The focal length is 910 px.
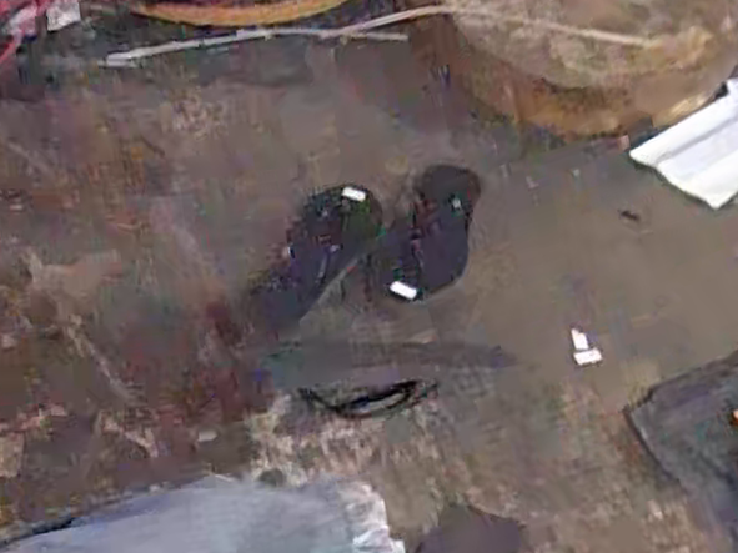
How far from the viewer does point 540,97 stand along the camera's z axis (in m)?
1.129

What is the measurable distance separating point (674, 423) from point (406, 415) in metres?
0.233

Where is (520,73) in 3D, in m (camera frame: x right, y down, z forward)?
(0.186, -0.252, 1.129)

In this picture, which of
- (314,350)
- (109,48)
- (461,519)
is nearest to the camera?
(461,519)

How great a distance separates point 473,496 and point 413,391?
109 mm

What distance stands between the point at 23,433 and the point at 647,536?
536 mm

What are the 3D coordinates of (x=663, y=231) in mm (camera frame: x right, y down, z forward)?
(337, -52, 1061)

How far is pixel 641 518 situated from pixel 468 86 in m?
0.572

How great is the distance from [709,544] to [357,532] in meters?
0.557

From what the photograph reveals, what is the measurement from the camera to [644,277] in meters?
1.041

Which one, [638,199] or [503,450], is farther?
[638,199]

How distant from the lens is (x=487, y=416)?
82.5cm

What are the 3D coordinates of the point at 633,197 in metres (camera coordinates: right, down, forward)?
(0.309, -0.093, 1.080)

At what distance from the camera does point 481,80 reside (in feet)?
3.683

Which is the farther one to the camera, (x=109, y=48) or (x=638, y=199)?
(x=109, y=48)

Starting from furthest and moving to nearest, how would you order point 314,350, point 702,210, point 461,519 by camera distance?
point 702,210 → point 314,350 → point 461,519

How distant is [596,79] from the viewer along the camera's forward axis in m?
1.123

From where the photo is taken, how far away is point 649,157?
1091 millimetres

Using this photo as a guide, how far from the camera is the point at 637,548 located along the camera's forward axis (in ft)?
2.446

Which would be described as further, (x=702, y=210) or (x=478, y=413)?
(x=702, y=210)

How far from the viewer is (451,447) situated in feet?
2.651

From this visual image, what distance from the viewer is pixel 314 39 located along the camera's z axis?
1299 mm

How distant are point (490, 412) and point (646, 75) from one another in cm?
52.4
